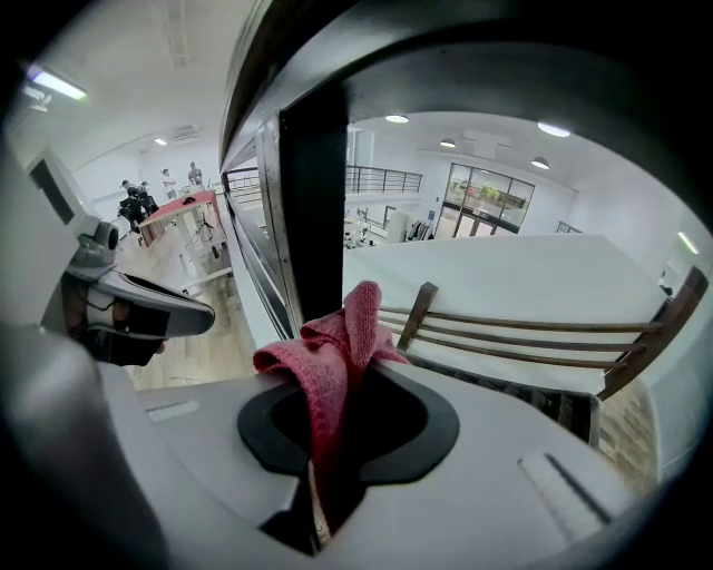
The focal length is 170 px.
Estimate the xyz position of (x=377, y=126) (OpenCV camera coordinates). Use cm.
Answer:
(60.4, -432.7, 375.9)

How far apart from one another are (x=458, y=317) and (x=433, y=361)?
2.197 feet

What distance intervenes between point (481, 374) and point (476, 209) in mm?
6086

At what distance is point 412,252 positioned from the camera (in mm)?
1579

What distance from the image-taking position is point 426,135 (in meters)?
4.427

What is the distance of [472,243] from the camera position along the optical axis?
110.8cm

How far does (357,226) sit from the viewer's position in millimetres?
5951

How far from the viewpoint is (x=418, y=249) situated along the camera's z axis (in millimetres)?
1519

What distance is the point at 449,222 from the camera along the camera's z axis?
19.875ft

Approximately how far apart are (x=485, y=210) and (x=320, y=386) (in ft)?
23.311

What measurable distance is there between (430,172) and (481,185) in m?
2.052

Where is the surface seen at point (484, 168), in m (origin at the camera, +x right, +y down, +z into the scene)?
(4.316, -3.717, 4.211)

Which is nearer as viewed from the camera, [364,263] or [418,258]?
[418,258]

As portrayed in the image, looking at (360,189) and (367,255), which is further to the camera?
(360,189)

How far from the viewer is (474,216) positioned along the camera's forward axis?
17.242 ft

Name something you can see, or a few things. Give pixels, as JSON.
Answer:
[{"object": "rail", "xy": [333, 46]}, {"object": "post", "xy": [313, 210]}, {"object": "cloth", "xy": [333, 344]}]

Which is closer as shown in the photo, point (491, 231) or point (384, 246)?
point (384, 246)

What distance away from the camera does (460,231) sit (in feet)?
19.185
